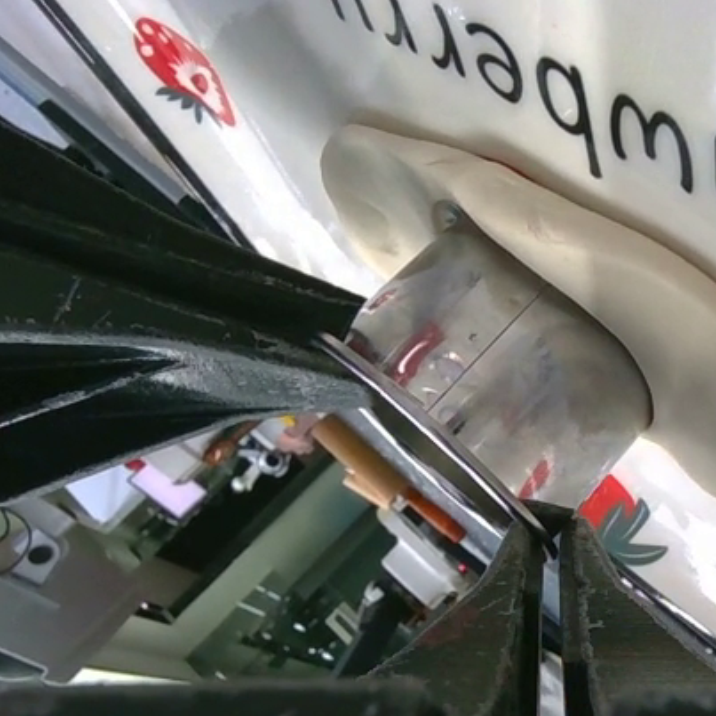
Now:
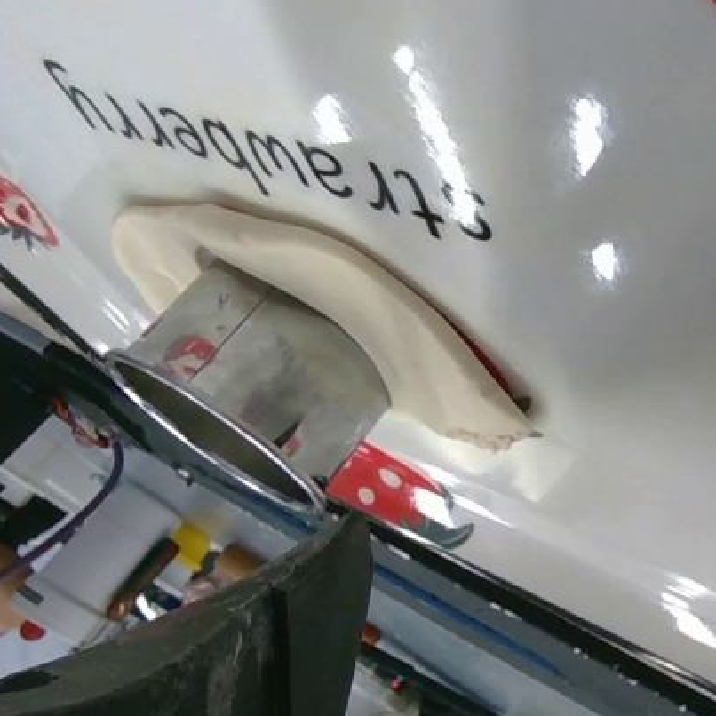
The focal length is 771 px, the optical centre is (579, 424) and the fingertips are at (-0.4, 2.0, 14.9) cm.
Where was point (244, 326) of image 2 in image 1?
[504, 336]
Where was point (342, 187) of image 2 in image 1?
out of view
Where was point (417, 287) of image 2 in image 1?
out of view
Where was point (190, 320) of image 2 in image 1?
[439, 316]
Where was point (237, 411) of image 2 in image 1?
[474, 444]
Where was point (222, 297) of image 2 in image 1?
[473, 276]
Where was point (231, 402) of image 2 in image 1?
[470, 432]
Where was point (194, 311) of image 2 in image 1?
[443, 303]
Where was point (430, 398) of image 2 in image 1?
out of view
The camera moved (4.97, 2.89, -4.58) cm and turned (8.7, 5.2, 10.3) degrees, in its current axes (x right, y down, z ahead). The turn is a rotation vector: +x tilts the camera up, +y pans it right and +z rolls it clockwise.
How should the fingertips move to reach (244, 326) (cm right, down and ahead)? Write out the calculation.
Match in image 1: (504, 336)
Lens distortion: small
With the camera's turn undone = (504, 336) rotated by (-8.7, -5.2, -10.3) degrees = (429, 474)
Parallax in x = 429 - 244 = 185 px
Pixels from centre = 429 - 579 = -150 px
Depth = (focal length · move right - pixels from centre · move ahead) / parallax = (771 · 4.97 - (-150) · (-4.58)) / 185 = (3831.87 - 687) / 185 = 3144.87 / 185 = 17.0 cm
Right of the camera = (x - centre x) · depth / focal length = (244 - 579) · 17.0 / 771 = -7.4 cm
Down from the camera = (y - centre y) · depth / focal length = (326 - 424) · 17.0 / 771 = -2.2 cm
Offset = (right, down, depth) - fingertips = (-7.4, -2.2, 17.0) - (-0.4, 2.0, 14.9) = (-7.0, -4.2, 2.1) cm
Between the fingers? no
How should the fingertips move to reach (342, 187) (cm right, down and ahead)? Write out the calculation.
Match in image 1: out of view, so can't triangulate
Depth by eye ≈ 13.3 cm
Right of the camera = (x - centre x) · depth / focal length = (342 - 579) · 13.3 / 771 = -4.1 cm
Down from the camera = (y - centre y) · depth / focal length = (187 - 424) · 13.3 / 771 = -4.1 cm
Offset = (right, down, depth) - fingertips = (-4.1, -4.1, 13.3) - (-0.4, 2.0, 14.9) = (-3.7, -6.1, -1.6) cm
Between the fingers? no
